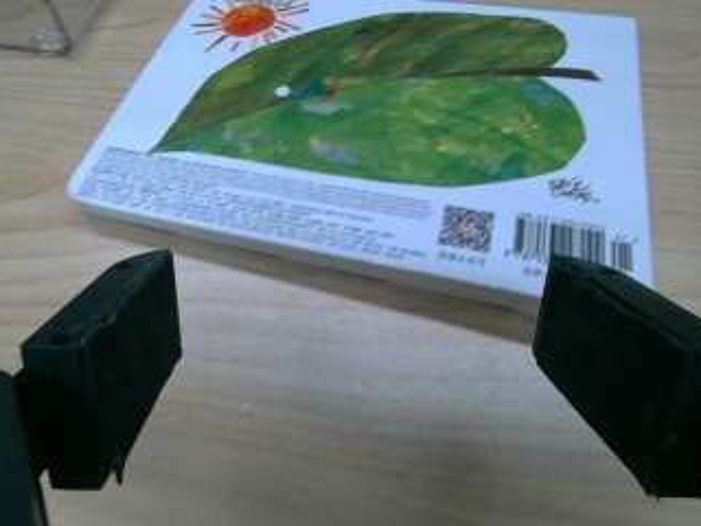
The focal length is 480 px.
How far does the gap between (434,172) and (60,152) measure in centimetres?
14.2

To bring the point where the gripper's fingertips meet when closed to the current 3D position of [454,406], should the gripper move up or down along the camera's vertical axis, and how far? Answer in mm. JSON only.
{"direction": "down", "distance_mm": 32}

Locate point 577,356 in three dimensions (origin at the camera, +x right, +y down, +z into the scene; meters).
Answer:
(0.040, 0.016, 0.086)

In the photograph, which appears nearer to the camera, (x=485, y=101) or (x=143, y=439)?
(x=143, y=439)

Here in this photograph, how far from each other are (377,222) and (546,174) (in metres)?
0.054

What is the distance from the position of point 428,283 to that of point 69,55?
19.2 cm

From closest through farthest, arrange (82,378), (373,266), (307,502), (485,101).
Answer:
(82,378)
(307,502)
(373,266)
(485,101)

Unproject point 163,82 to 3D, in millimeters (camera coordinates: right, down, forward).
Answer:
(-72, -69, 177)

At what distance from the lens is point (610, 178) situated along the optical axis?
0.147 meters

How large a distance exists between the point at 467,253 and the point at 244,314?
0.068 m

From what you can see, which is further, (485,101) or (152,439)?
(485,101)

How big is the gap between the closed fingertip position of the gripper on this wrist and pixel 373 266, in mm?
26

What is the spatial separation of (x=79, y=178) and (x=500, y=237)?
0.449ft

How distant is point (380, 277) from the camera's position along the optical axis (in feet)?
0.462

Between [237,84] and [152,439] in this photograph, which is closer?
[152,439]

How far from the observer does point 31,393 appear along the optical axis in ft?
0.200

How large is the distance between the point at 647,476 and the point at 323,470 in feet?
0.241

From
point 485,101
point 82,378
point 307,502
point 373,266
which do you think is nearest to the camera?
point 82,378

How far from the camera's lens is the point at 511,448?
124 millimetres

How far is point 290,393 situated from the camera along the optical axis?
0.131 meters

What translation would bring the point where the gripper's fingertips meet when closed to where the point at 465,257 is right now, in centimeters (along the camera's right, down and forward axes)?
(3.1, -0.8, 2.2)

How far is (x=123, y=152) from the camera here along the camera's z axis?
0.160 metres

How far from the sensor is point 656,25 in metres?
0.210

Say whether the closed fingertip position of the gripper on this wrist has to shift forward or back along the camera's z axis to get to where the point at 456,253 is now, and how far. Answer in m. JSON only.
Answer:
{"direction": "forward", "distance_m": 0.023}

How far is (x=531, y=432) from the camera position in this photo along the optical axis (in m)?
0.126

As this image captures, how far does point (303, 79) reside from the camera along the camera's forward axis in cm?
17.4

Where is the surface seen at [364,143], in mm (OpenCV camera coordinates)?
(4, -39, 157)
